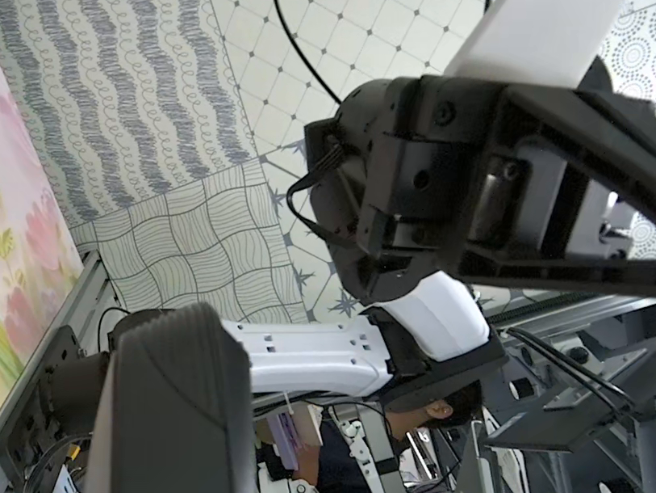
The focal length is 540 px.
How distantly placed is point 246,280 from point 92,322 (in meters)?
0.24

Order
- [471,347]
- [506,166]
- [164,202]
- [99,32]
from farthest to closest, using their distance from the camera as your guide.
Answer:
1. [164,202]
2. [99,32]
3. [471,347]
4. [506,166]

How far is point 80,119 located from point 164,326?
0.69 meters

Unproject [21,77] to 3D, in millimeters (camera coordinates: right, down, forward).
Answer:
(-406, -216, 652)

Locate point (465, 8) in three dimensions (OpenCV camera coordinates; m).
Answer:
(0.151, -0.269, 0.751)

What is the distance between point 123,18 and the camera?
2.172 ft

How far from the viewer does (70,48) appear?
25.84 inches

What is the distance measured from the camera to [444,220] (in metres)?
0.24

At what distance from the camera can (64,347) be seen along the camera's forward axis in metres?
0.51

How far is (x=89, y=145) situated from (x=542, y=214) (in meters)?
0.63

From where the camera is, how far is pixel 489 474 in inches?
27.00

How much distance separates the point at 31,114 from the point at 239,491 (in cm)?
73.6

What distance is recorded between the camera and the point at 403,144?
0.22 m

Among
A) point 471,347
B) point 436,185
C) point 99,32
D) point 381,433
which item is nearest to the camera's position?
point 436,185

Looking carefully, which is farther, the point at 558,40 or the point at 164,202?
the point at 164,202

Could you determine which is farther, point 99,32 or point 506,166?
point 99,32

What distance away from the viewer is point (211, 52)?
0.70 m

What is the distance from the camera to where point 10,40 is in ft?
2.09

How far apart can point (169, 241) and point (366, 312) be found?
0.32m

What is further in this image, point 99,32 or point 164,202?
point 164,202

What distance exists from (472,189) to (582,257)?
0.04 m

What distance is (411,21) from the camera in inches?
29.12

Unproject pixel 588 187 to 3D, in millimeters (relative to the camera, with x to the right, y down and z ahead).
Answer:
(82, -18, 219)
